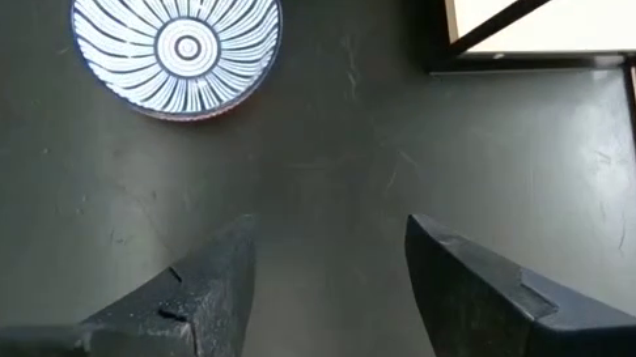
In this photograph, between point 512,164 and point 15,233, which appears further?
point 512,164

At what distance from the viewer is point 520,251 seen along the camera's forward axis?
347mm

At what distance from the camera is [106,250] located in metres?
0.27

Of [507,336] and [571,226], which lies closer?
[507,336]

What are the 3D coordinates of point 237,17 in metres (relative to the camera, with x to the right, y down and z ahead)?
(-0.055, -0.109, 0.283)

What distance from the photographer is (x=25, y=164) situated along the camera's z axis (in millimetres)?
263

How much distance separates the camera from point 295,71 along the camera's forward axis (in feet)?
1.02

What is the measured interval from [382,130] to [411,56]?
0.07m

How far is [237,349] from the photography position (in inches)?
3.45

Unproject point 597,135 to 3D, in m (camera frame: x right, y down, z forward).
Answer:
(0.241, -0.037, 0.374)

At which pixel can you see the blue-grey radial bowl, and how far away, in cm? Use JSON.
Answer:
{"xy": [176, 22], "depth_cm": 28.4}

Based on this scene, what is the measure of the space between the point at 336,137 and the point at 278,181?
5.5cm

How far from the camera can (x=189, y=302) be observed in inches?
2.51

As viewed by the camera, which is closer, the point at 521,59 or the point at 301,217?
the point at 301,217

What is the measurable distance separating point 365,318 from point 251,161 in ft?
0.46

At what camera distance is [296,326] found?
299 mm

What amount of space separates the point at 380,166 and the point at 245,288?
0.24m

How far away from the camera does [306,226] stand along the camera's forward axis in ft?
1.00
